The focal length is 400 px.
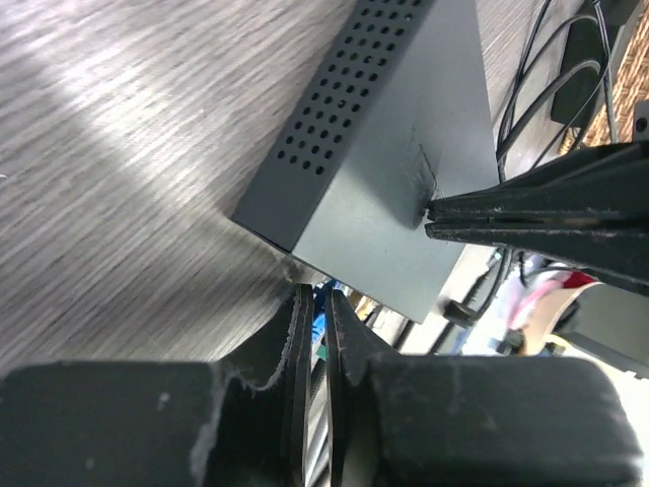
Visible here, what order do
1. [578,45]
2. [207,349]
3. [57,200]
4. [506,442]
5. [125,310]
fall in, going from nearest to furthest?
[506,442] → [57,200] → [125,310] → [207,349] → [578,45]

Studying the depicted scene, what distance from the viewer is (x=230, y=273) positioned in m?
0.13

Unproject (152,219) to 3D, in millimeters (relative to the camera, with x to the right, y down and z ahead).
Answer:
(-42, -6, 97)

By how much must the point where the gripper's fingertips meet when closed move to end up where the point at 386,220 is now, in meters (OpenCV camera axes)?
(0.025, -0.027, -0.009)

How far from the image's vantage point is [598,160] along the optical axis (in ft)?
0.49

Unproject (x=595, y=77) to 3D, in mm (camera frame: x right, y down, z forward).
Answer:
(219, -136, 319)

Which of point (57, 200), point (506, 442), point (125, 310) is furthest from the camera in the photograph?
point (125, 310)

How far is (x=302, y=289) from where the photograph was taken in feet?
0.45

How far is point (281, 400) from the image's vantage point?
0.04 m

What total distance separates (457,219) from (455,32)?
0.216 feet

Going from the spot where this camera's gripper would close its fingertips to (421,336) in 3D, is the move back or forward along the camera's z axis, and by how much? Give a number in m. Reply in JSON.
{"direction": "forward", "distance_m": 0.203}

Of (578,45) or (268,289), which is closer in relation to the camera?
(268,289)

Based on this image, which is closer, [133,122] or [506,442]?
[506,442]

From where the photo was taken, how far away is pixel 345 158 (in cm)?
10.6

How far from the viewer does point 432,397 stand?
0.03 metres

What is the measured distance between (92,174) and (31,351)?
42 millimetres

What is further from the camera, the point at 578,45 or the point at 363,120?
the point at 578,45

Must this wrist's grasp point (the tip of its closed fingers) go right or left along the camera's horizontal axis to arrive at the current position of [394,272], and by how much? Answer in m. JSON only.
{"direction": "right", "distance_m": 0.032}

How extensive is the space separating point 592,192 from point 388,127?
0.07 meters

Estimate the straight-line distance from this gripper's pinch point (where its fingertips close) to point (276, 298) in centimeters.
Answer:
1.6

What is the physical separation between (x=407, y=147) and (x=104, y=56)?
0.290 feet

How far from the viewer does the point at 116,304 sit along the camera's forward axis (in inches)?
3.87

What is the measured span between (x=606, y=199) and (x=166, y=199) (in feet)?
0.43

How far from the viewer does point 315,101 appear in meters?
0.12

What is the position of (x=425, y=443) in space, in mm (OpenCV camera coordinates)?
(8, 15, 30)

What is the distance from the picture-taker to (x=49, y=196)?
0.252 ft

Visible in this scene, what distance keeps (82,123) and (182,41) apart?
0.089 feet
